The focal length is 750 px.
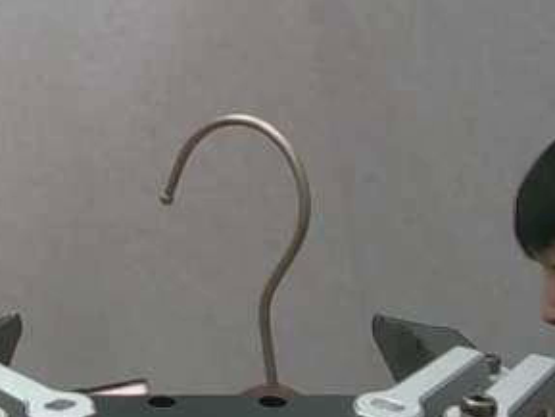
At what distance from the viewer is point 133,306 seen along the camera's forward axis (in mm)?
1635

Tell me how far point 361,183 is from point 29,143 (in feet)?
2.557

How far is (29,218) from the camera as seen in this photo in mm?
1559

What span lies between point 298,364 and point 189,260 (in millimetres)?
352

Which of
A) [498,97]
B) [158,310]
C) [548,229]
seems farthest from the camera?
[158,310]

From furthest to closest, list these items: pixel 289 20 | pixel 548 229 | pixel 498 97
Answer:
1. pixel 289 20
2. pixel 498 97
3. pixel 548 229

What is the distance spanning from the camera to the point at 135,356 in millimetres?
1622

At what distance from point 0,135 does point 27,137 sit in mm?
58

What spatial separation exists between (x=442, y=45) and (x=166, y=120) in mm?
627

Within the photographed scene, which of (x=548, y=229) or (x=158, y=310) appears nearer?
(x=548, y=229)

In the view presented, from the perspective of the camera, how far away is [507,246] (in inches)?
57.26

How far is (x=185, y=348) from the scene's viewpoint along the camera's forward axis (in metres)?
1.674

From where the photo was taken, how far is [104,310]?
160.5 cm

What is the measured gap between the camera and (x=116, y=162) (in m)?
1.662

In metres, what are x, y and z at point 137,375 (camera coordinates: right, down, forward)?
(-0.304, 0.360, 1.619)

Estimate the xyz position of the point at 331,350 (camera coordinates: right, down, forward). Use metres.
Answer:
(0.120, 0.332, 1.834)

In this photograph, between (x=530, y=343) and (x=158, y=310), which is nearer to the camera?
(x=530, y=343)

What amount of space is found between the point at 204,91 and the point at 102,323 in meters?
0.596

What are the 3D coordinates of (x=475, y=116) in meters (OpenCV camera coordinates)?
(0.368, -0.177, 1.482)

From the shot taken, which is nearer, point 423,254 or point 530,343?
point 530,343

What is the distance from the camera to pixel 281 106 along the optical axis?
6.139 ft

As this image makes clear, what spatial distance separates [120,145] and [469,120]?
74.0cm

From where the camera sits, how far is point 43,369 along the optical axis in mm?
1529
